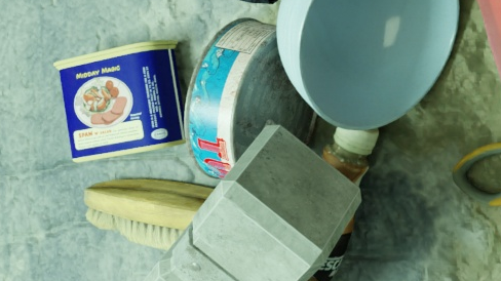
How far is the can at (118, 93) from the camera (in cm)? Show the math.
Edge pixels: (64, 111), (181, 89)
Actual span: about 10.7 cm
Apparent span = sqrt((181 - 64)^2 + (111 - 89)^2) = 119 px
Focal length: about 940 px
Depth = focal length * actual span / apparent span = 940 * 10.7 / 119 = 84.5 cm
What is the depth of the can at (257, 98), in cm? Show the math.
Edge pixels: (247, 18), (304, 142)
Actual span: about 10.7 cm
Apparent span = sqrt((304 - 247)^2 + (142 - 18)^2) = 136 px
Depth = focal length * actual span / apparent span = 940 * 10.7 / 136 = 74.0 cm
